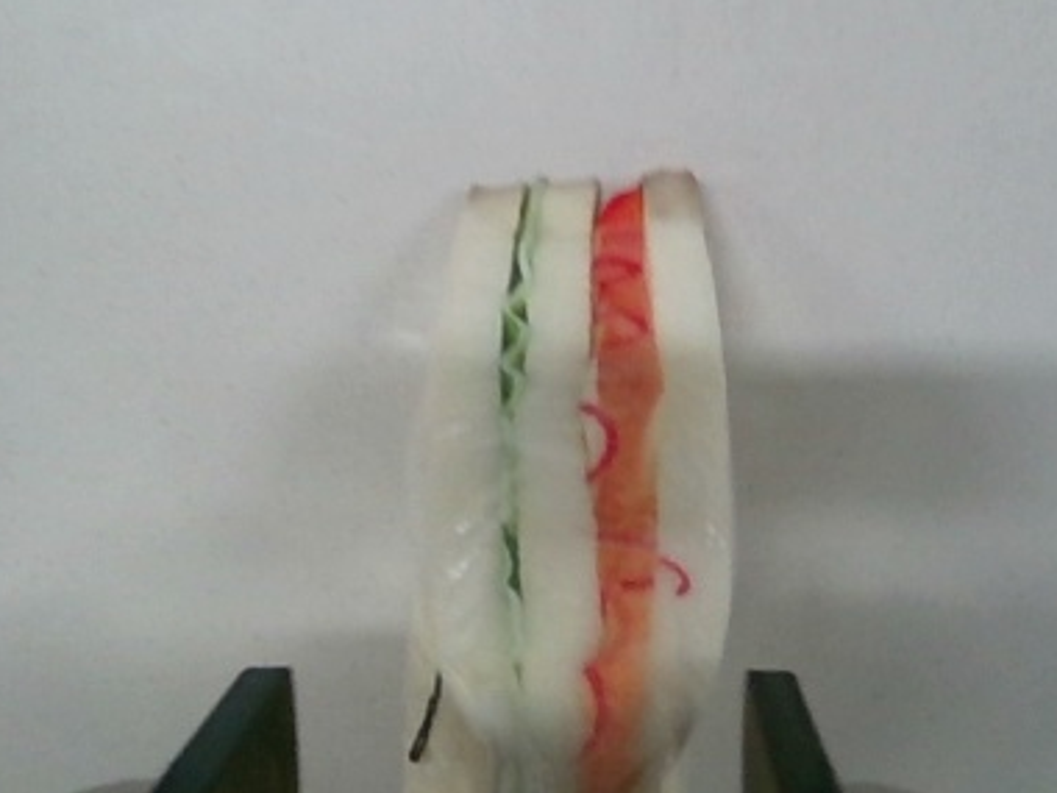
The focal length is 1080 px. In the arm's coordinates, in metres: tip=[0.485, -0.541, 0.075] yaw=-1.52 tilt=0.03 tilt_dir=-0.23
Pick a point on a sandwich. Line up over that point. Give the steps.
Sandwich: pixel (574, 521)
Where the gripper would land: (525, 710)
Offset right in the image ≈ 0.007 m
Offset up in the image ≈ 0.028 m
Image right, in the arm's axes = (cos(yaw), sin(yaw)) = (cos(-1.52), sin(-1.52)) = (0.051, -0.999)
Image up, in the arm's axes = (-sin(yaw), cos(yaw)) = (0.999, 0.051)
Move = offset right × image right + offset up × image up = 0.007 × (0.051, -0.999) + 0.028 × (0.999, 0.051) = (0.028, -0.006) m
Target = tip + move = (0.485, -0.541) + (0.028, -0.006) = (0.513, -0.547) m
Distance to move = √(0.028² + (-0.006)²) = 0.029 m
Lined up before moving (within 0.02 m)? 0.029 ≥ 0.02, so no
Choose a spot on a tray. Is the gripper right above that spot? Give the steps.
Tray: pixel (45, 240)
Where the gripper would land: (525, 710)
Offset right in the image ≈ -0.101 m
Offset up in the image ≈ 0.071 m
Image right, in the arm's axes = (cos(yaw), sin(yaw)) = (cos(-1.52), sin(-1.52)) = (0.051, -0.999)
Image up, in the arm's axes = (-sin(yaw), cos(yaw)) = (0.999, 0.051)
Move = offset right × image right + offset up × image up = -0.101 × (0.051, -0.999) + 0.071 × (0.999, 0.051) = (0.066, 0.105) m
Target = tip + move = (0.485, -0.541) + (0.066, 0.105) = (0.551, -0.436) m
Distance to move = √(0.066² + 0.105²) = 0.124 m
Lined up (within 0.02 m)? 0.124 ≥ 0.02, so no
